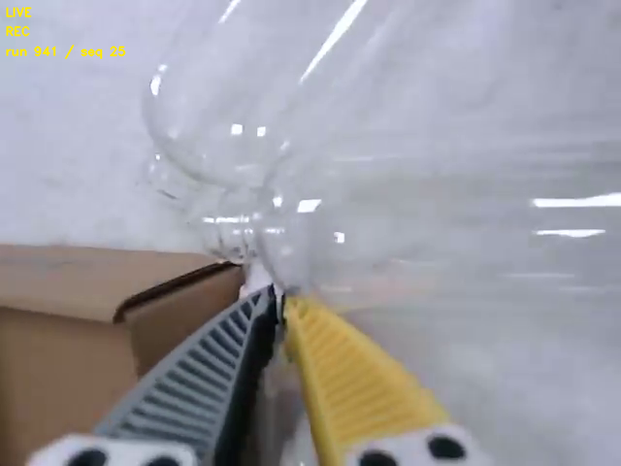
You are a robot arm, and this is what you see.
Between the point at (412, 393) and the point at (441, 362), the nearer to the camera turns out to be the point at (412, 393).
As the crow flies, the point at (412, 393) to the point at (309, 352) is 3 centimetres.
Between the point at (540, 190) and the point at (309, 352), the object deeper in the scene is the point at (540, 190).
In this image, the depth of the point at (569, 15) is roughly 12 centimetres.
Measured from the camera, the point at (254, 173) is 16 centimetres away.
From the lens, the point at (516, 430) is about 14 centimetres away.
